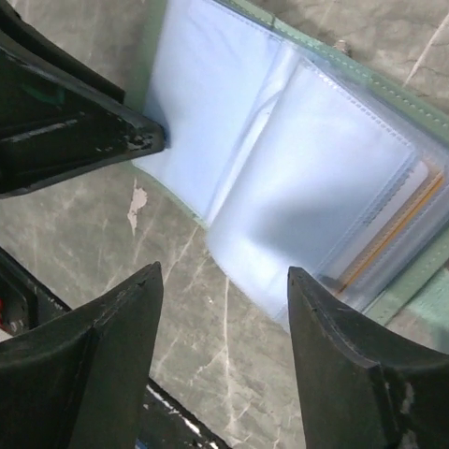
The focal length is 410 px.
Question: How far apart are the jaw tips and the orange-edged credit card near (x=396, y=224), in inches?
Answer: 2.5 inches.

